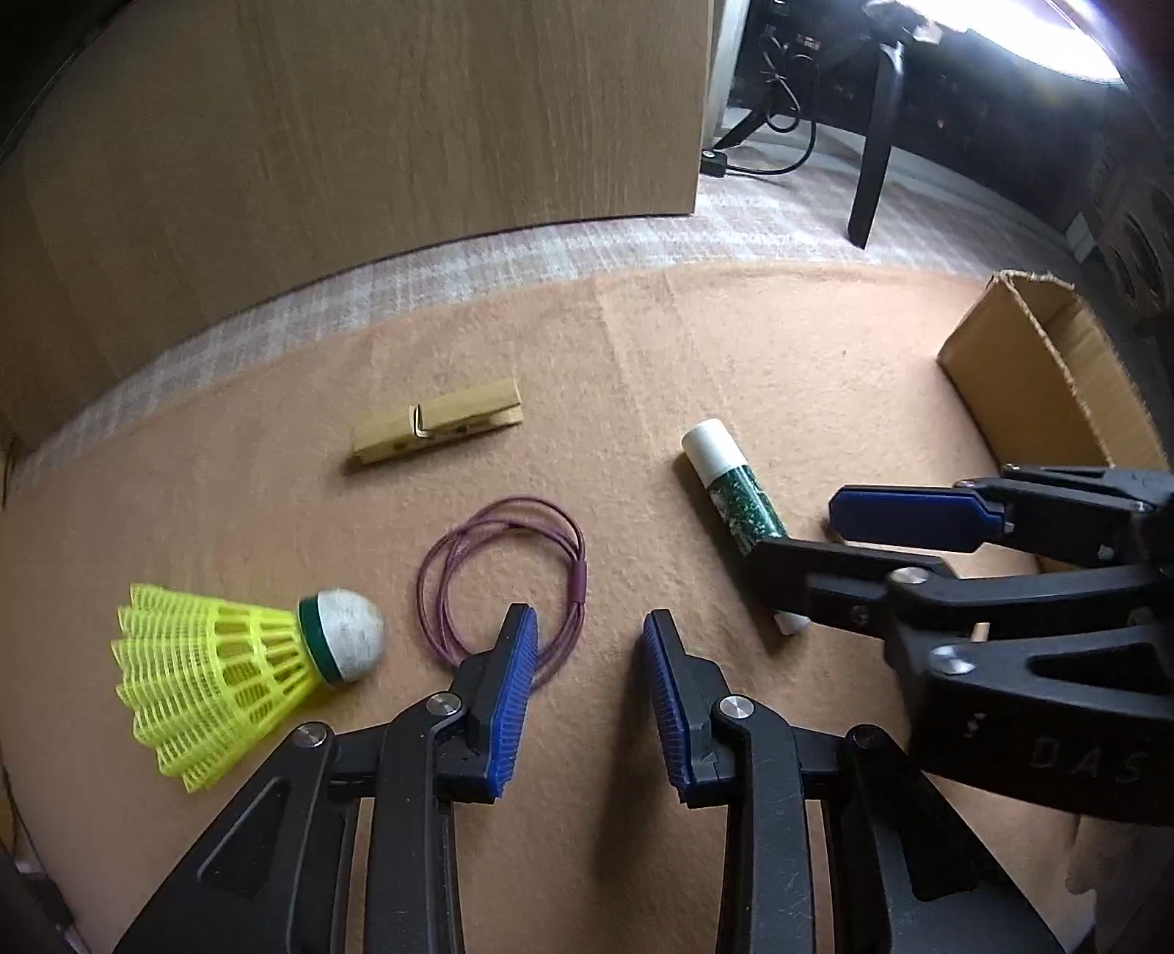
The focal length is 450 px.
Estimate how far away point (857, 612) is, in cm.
8.1
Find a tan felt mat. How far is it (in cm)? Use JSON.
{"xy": [661, 353], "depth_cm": 16.6}
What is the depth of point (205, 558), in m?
0.128
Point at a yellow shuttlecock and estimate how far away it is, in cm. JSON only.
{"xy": [243, 672], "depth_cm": 8.3}
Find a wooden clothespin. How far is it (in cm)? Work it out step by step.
Location: (439, 430)
Endpoints: (425, 400), (439, 447)
Size in the image = √((439 - 425)² + (447 - 400)²) = 49 px
True size ≈ 1.6 cm
Distance = focal length · true size / size in the image = 450 · 1.6 / 49 = 14.7 cm
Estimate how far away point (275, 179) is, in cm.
13.2
